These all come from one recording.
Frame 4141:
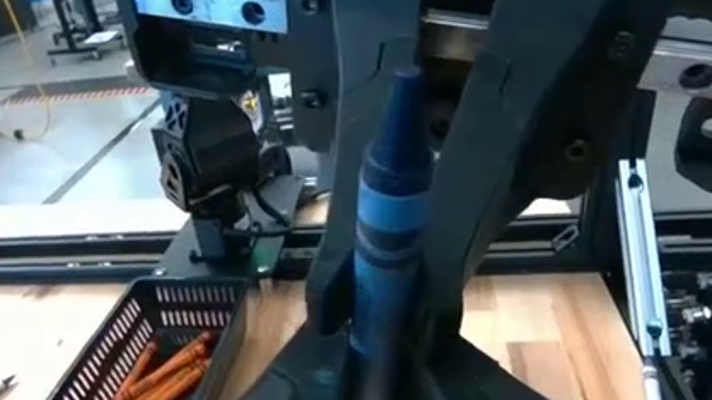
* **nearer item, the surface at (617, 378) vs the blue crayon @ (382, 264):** blue crayon @ (382, 264)
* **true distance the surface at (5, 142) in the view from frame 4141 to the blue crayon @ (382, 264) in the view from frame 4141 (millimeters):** 4373
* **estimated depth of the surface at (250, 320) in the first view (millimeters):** 478
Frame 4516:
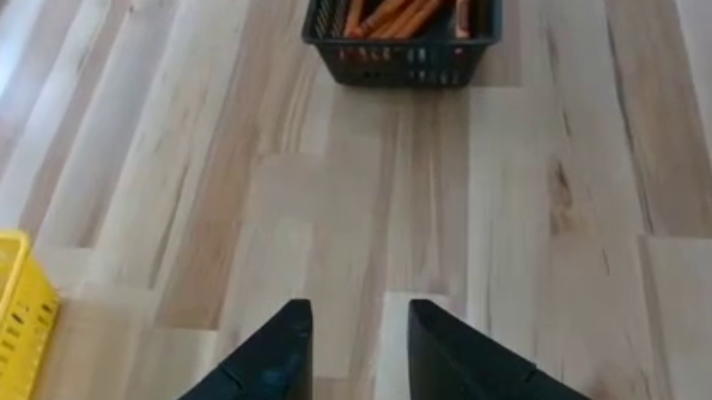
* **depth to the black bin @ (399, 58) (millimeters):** 340
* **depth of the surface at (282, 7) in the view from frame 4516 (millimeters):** 424
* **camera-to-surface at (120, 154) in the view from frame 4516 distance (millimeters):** 365
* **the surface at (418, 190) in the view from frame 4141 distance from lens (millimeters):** 71
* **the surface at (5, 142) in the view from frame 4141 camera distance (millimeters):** 3679
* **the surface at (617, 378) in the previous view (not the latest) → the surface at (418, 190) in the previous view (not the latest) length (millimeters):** 405
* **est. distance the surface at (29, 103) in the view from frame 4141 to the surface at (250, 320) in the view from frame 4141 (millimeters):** 4904
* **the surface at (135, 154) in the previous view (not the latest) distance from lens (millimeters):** 3205
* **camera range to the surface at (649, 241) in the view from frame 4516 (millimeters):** 304
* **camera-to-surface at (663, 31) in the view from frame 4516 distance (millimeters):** 378
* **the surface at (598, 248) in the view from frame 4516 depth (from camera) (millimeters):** 305
